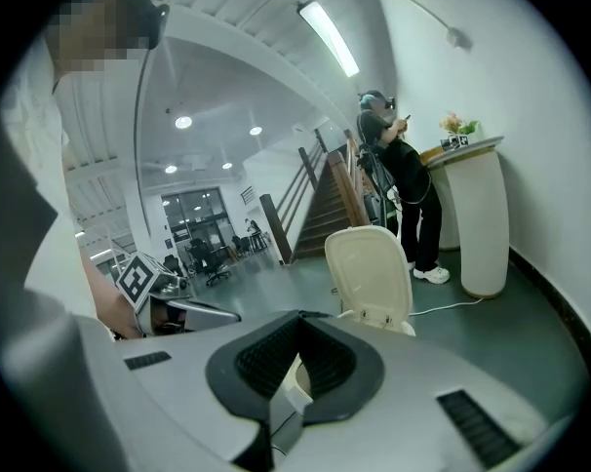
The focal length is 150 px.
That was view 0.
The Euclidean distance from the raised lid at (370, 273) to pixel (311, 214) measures 3152 millimetres.
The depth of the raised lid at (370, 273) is 315 millimetres.
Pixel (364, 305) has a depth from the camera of 357 millimetres.
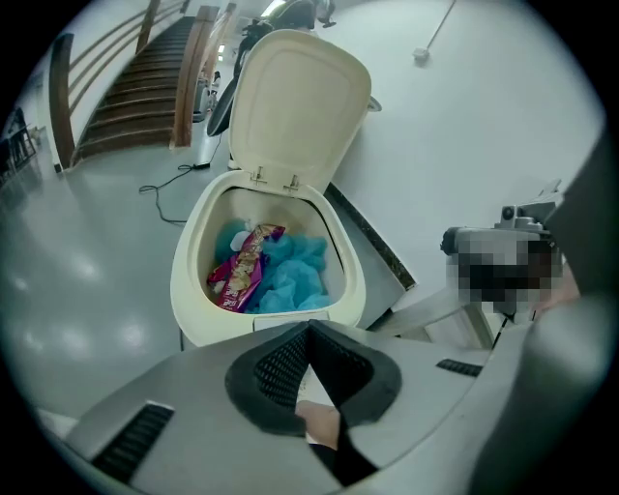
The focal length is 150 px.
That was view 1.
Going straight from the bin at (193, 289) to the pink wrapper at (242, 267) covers 145 millimetres.
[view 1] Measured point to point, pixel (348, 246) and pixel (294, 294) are 113 millimetres apart.
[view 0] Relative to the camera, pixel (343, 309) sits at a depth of 999 millimetres.
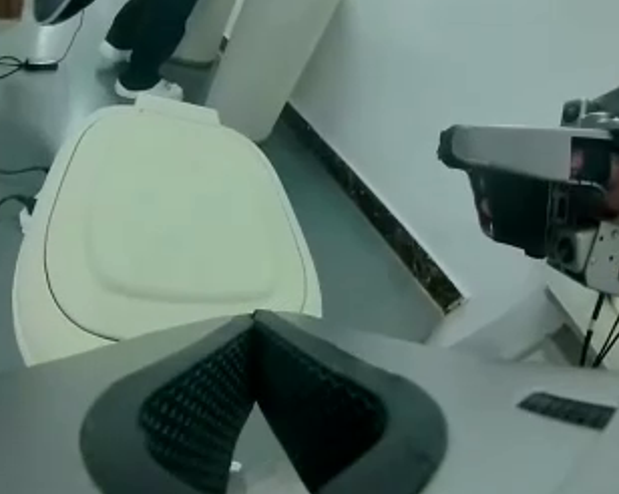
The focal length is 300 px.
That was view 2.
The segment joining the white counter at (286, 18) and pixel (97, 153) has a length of 857 millimetres.
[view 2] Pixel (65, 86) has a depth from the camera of 768 millimetres.
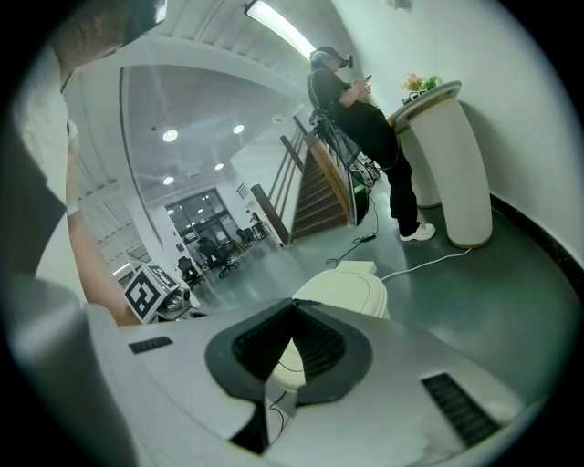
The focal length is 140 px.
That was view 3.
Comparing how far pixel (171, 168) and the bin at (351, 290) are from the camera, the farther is pixel (171, 168).
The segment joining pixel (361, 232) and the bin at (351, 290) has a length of 1376 millimetres.
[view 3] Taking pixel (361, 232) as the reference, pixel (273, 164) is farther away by 1740 millimetres.
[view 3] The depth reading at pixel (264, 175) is 2923 millimetres.
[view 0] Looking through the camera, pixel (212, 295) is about 2560 millimetres away.
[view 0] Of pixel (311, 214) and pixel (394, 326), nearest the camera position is pixel (394, 326).
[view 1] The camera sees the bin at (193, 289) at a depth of 108 millimetres.
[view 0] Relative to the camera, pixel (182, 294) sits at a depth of 201 millimetres.
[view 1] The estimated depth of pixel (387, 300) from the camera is 832 millimetres.
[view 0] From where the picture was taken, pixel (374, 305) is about 331 millimetres away.
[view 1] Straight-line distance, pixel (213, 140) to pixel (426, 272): 2386 millimetres.
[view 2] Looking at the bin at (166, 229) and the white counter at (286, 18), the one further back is the white counter.
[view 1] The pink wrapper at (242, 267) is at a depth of 252 millimetres.
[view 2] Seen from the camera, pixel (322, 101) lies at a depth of 1271 millimetres.
